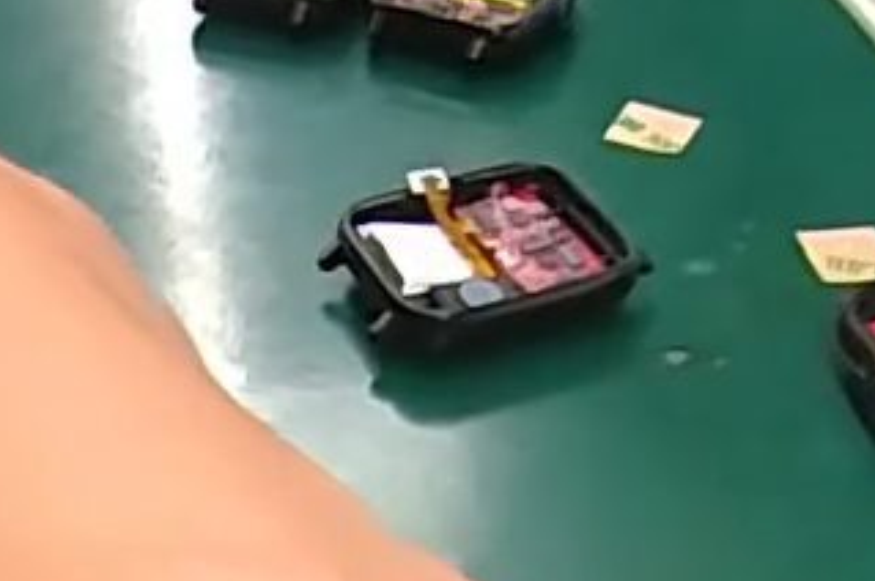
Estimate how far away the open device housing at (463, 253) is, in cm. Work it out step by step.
Opposite edges: (319, 268), (599, 206)
Real size ≈ 4.7 cm
Apparent size = sqrt((599 - 319)^2 + (268 - 206)^2) = 287 px
Focal length ≈ 1570 px
Depth = focal length * real size / apparent size = 1570 * 4.7 / 287 = 25.7 cm
